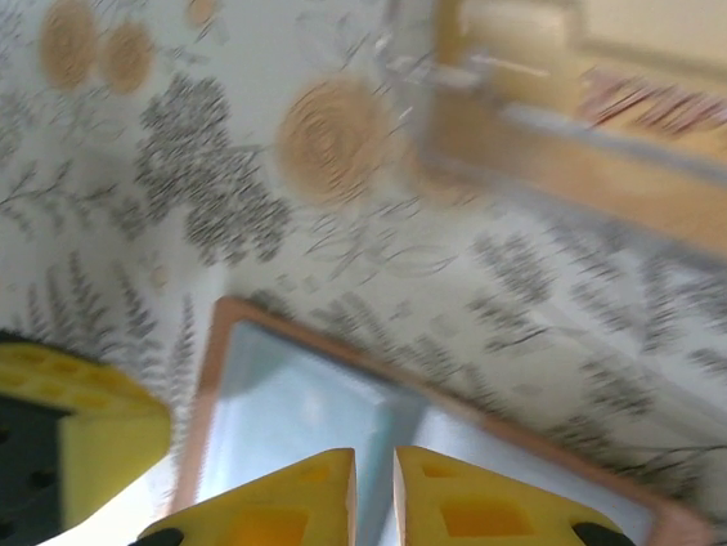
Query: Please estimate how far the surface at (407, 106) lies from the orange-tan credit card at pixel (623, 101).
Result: They're about 6.6 cm apart.
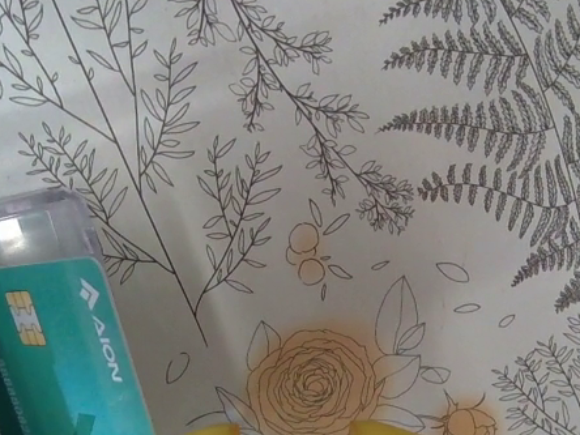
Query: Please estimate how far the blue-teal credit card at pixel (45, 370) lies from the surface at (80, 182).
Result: They're about 6.2 cm apart.
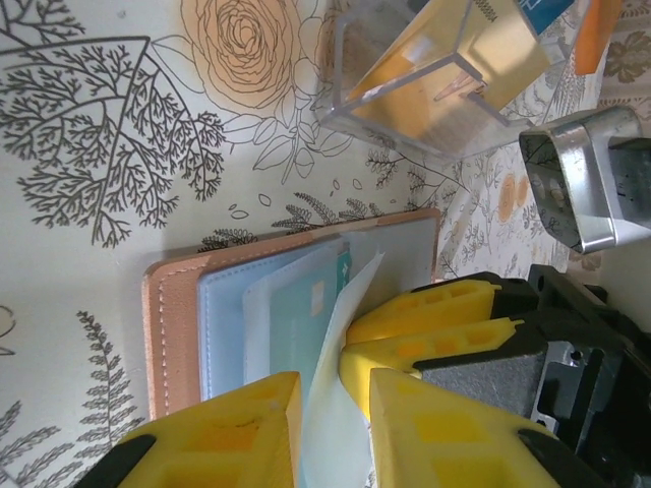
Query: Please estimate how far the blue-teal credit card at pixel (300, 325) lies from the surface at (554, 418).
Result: They're about 8.7 cm apart.
